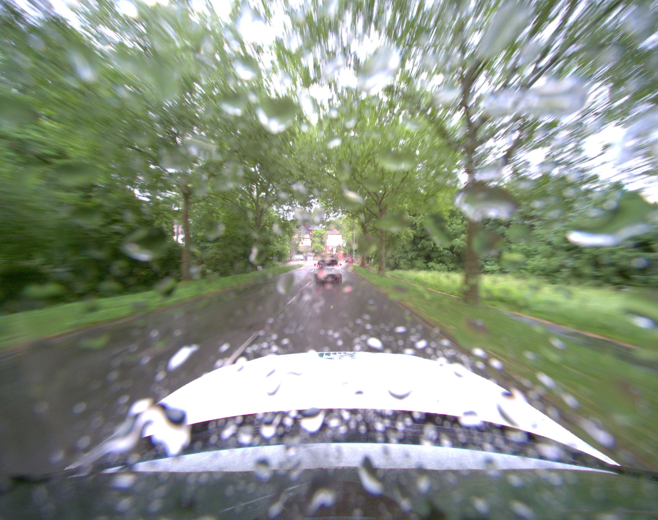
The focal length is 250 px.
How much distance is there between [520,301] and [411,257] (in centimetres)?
3170

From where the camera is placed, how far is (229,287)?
12.9 m

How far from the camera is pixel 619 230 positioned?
2051cm

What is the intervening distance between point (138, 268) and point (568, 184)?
26.6 metres

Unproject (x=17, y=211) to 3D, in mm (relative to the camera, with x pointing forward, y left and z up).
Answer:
(9348, 11991, 1747)

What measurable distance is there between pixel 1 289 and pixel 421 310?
1739 cm

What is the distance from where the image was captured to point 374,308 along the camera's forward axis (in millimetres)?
7545

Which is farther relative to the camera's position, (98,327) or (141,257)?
(141,257)

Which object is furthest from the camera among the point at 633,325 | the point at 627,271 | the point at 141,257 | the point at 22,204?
the point at 141,257

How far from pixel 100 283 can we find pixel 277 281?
1167 centimetres

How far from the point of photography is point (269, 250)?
40707 millimetres

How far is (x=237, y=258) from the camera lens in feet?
119

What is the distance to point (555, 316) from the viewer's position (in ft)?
36.5

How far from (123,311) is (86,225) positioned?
15.2 m

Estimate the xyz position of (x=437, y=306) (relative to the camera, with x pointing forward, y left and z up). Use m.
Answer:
(7.16, -3.01, -1.37)

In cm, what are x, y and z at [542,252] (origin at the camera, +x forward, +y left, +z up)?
(2509, -2125, 59)

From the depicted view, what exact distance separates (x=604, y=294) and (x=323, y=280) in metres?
17.4

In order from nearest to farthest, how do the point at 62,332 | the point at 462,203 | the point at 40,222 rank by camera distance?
the point at 62,332 < the point at 40,222 < the point at 462,203

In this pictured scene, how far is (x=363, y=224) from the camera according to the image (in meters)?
37.9

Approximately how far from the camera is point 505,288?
1749 cm

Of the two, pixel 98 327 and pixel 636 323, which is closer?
pixel 98 327

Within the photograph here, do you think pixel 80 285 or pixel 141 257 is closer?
pixel 80 285

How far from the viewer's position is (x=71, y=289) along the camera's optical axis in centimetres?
1520
